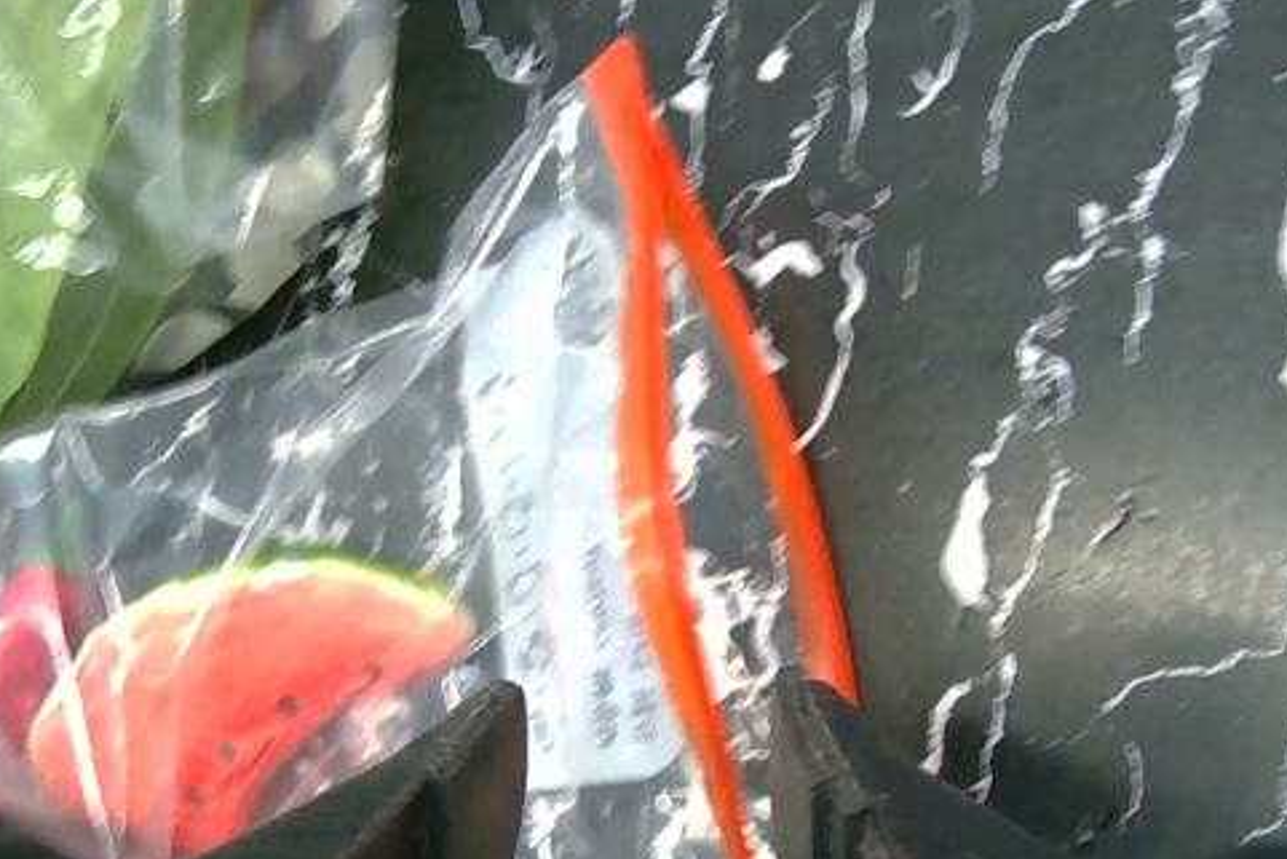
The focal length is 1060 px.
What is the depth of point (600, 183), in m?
0.247
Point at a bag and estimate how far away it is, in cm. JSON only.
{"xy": [523, 474], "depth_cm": 25.9}
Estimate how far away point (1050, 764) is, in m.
0.208
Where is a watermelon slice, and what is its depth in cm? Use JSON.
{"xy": [202, 683], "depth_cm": 26.8}
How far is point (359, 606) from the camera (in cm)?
26.8
